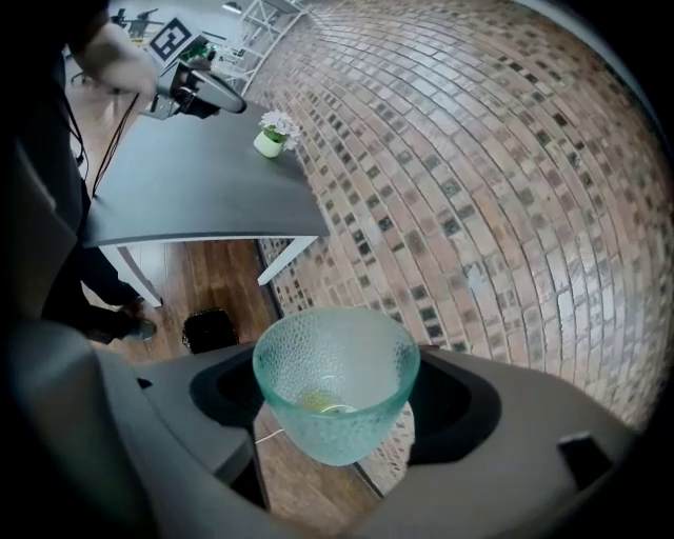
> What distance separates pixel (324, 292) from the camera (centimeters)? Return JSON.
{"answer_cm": 75.9}
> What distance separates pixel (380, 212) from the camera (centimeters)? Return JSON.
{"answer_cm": 53.6}
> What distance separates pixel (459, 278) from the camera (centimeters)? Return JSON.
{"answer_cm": 40.0}
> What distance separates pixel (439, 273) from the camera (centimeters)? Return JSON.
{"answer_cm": 43.7}
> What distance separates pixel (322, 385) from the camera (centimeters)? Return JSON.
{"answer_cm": 9.5}
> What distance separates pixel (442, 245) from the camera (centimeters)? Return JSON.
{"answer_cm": 42.2}
